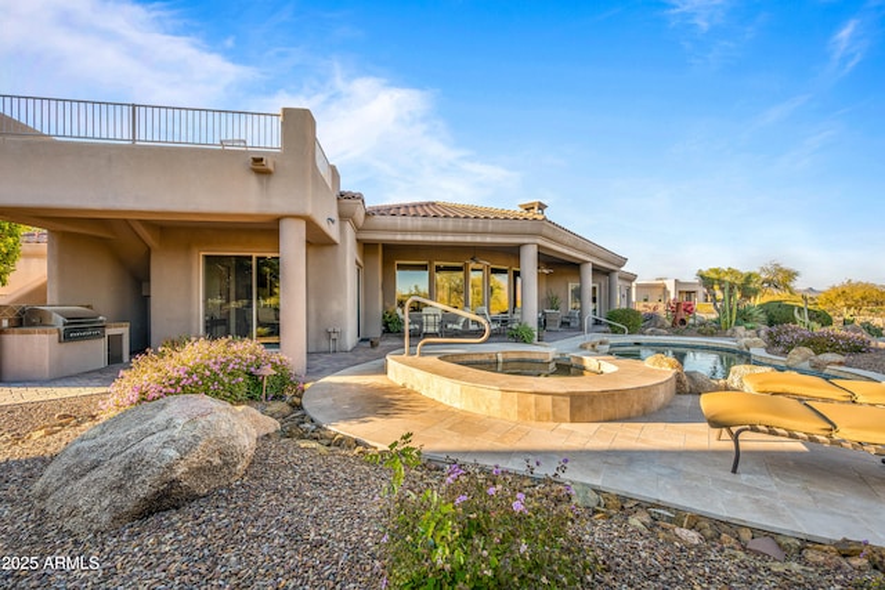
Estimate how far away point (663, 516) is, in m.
2.727
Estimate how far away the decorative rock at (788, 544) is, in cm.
240.4
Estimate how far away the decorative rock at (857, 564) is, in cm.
220.7
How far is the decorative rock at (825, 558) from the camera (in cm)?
227.0
